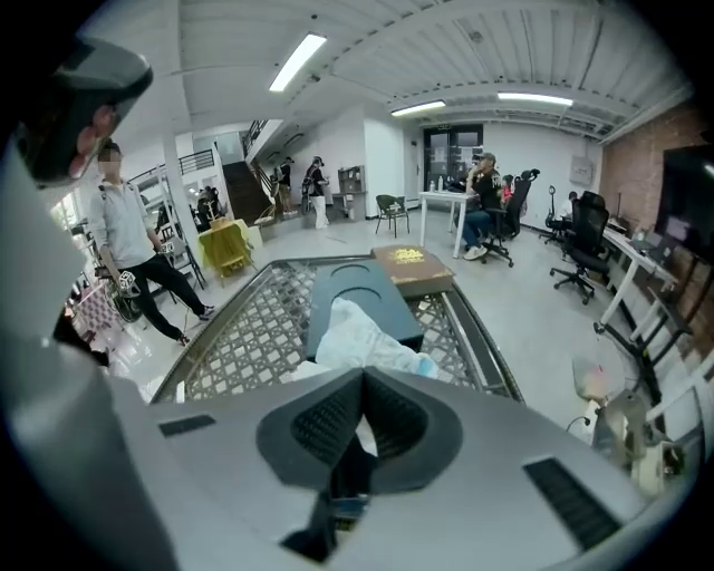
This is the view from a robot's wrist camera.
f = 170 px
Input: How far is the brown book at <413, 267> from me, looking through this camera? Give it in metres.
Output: Approx. 0.40m
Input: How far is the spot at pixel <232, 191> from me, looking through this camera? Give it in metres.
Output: Approx. 4.57m
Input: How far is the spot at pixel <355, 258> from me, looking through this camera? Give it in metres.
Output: Approx. 0.58m
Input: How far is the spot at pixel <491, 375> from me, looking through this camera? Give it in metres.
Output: Approx. 0.21m
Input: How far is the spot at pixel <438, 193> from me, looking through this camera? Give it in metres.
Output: Approx. 1.86m
